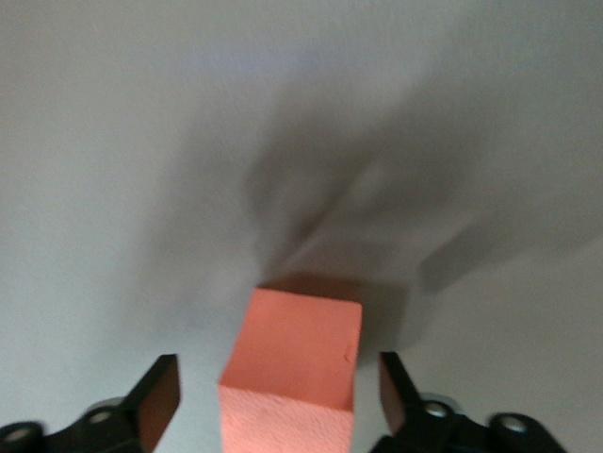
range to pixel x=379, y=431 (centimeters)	26
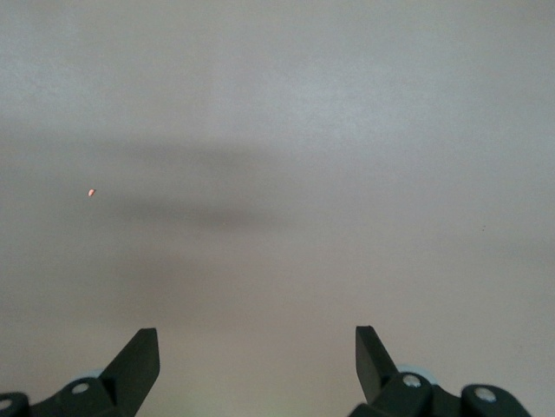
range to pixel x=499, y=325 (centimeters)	60
